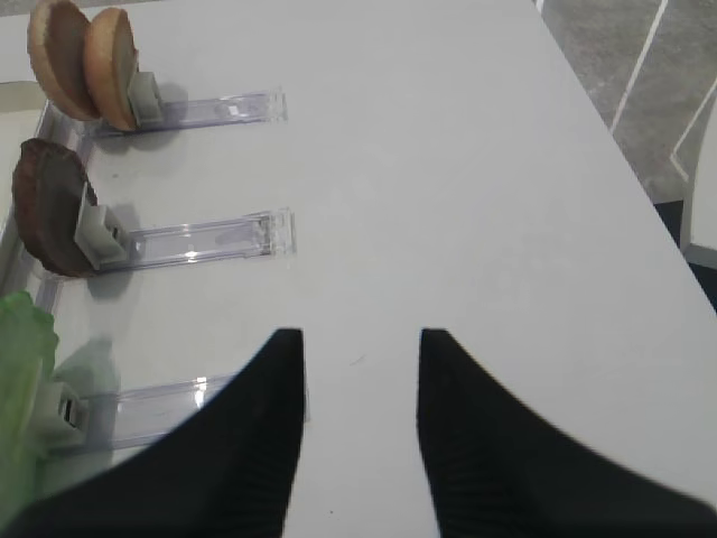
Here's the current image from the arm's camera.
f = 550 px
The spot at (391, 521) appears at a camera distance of 28.8 centimeters.
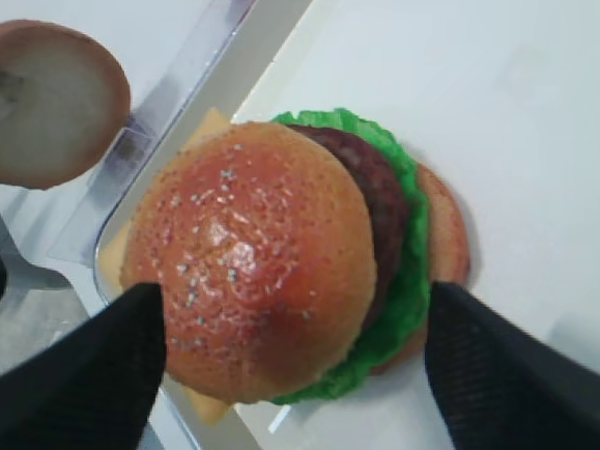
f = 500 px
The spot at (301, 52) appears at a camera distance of 25.6 centimeters.
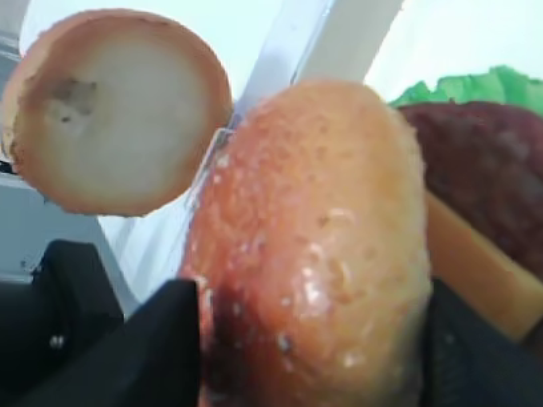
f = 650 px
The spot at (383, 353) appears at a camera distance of 9.6 centimeters.
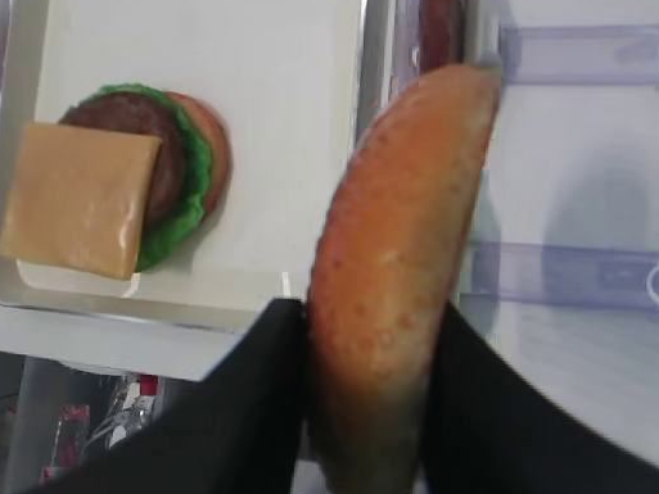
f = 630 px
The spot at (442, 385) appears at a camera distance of 9.4 centimeters.
